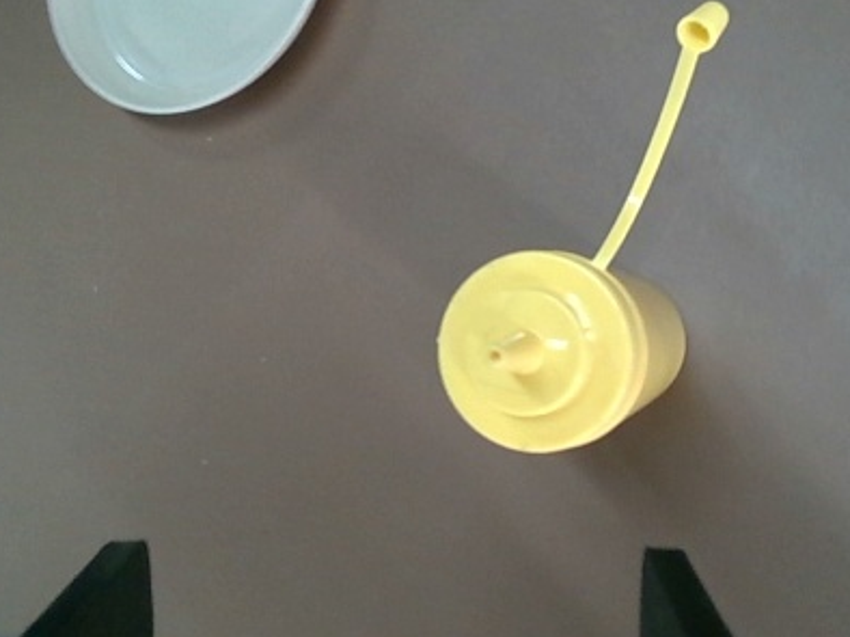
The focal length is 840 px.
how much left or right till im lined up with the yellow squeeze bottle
4.0 cm to the right
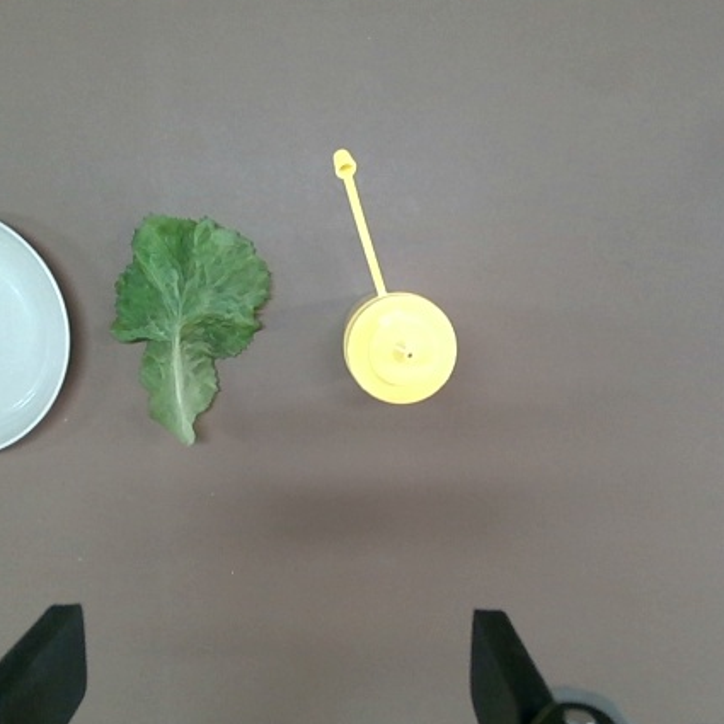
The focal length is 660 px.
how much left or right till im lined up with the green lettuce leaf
9.0 cm to the left
